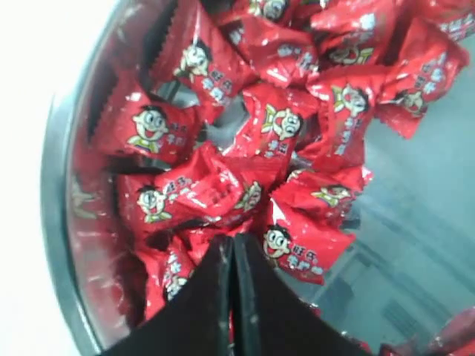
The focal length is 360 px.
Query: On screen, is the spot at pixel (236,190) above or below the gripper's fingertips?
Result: above
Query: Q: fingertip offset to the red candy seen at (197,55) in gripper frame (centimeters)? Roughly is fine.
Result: left: 1, then up: 6, then forward: 3
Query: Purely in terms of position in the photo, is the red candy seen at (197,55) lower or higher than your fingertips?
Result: higher
